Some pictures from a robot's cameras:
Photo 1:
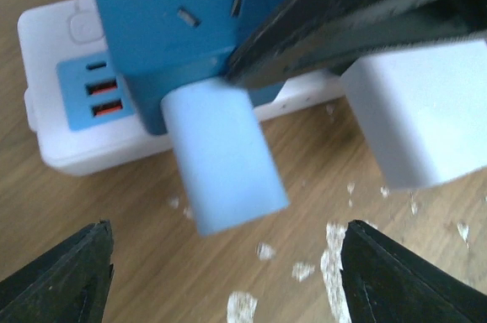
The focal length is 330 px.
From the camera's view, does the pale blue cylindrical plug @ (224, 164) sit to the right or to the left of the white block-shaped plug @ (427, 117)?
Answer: Left
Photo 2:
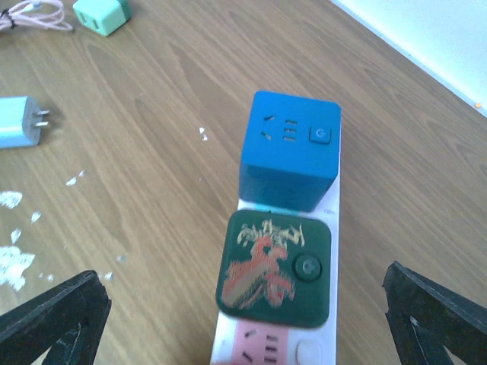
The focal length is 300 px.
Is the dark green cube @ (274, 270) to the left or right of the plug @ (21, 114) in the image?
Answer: Right
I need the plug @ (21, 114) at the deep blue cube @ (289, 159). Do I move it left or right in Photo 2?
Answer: Right
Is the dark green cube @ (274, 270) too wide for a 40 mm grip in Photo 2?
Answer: Yep
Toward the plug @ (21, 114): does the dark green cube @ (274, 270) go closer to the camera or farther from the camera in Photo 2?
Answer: Farther
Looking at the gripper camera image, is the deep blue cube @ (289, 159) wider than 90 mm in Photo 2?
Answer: Nope
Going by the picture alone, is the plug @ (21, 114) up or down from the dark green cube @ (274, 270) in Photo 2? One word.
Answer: Up
